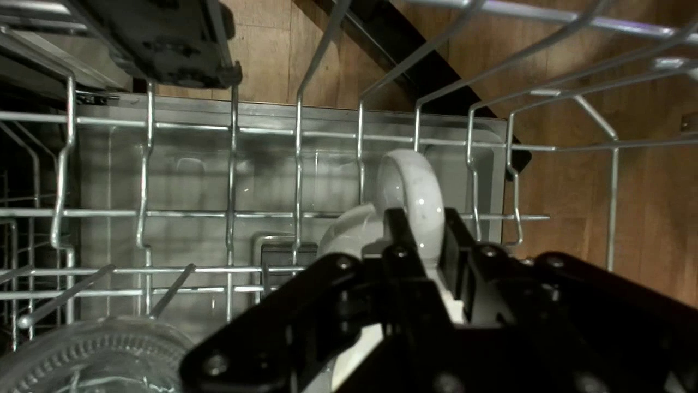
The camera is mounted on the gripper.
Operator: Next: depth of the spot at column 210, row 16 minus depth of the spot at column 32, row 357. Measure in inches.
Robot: 1.0 inches, approximately.
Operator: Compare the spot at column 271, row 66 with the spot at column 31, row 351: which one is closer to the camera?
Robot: The spot at column 31, row 351.
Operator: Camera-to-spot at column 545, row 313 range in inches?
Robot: The depth is 3.6 inches.
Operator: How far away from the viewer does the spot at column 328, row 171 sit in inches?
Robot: It's 27.3 inches away.
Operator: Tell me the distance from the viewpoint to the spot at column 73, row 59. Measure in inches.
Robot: Its depth is about 19.3 inches.
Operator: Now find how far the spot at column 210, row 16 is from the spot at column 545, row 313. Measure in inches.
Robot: Roughly 5.5 inches.
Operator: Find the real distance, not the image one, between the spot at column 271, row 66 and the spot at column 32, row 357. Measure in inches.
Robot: Approximately 30.4 inches.
